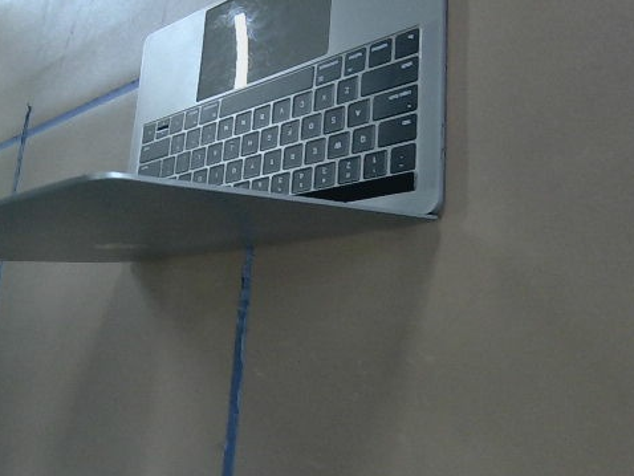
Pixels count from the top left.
Give me the depth of the spot at pixel <215, 316>. Reply in plain English. The depth is 43.9 centimeters.
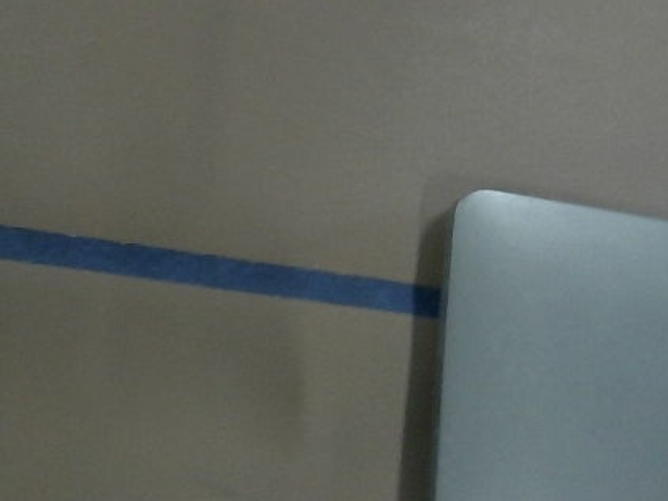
Give me the depth of the spot at pixel <442, 500>. Reply in plain English. The depth is 22.4 centimeters.
